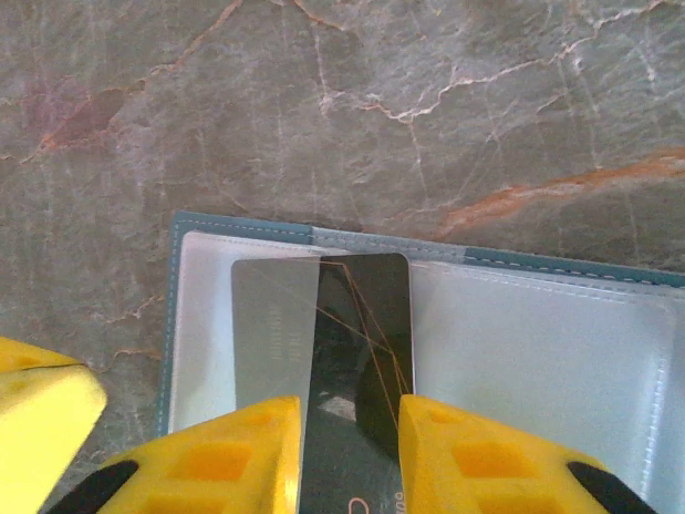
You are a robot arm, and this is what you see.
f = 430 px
[request] If you stretched a string from the grey stone counter seen at 435,102 straight to the dark credit card seen at 362,325, how long would it be? No need to be exact.
[reply] Approximately 6 centimeters
[request] i need the depth for the spot at pixel 50,44
No need to be exact.
[reply] Approximately 20 centimeters
[request] How far do you reckon the card holder seen at 545,347 is from the spot at pixel 647,134? No need to be exact.
[reply] Approximately 5 centimeters
[request] Is the spot at pixel 608,402 out past 3 centimeters from the camera?
[reply] Yes
[request] Where along the depth axis is the card holder seen at 545,347, counting from the camera? No need to be exact.
[reply] Approximately 9 centimeters
[request] Find the difference in distance from the camera, the spot at pixel 170,269 versus the spot at pixel 647,134. No need to be exact.
[reply] Approximately 7 centimeters
[request] How far does the grey stone counter seen at 435,102 lie from the point of view of this shot? No need to be exact.
[reply] Approximately 11 centimeters
